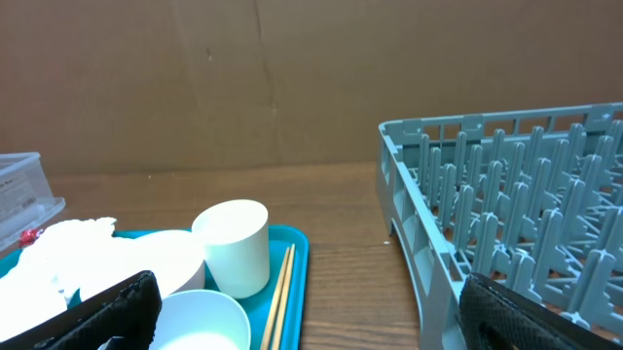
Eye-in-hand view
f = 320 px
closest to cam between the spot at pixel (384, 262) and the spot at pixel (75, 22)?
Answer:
The spot at pixel (384, 262).
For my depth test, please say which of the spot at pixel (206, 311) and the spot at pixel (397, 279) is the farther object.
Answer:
The spot at pixel (397, 279).
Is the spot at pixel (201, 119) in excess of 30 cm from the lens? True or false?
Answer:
True.
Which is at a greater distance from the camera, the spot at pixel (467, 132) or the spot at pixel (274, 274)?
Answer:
The spot at pixel (467, 132).
